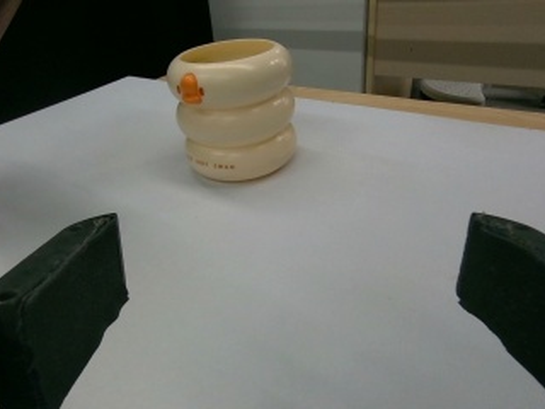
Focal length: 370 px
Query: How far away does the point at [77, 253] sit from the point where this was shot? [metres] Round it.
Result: 0.07 m
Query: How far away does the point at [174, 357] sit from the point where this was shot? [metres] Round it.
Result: 0.19 m
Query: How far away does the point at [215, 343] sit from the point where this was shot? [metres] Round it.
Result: 0.19 m
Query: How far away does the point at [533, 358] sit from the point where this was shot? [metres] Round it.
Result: 0.08 m
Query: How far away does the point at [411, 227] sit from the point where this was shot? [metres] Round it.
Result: 0.25 m
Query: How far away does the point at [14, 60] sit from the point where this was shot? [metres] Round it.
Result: 1.18 m
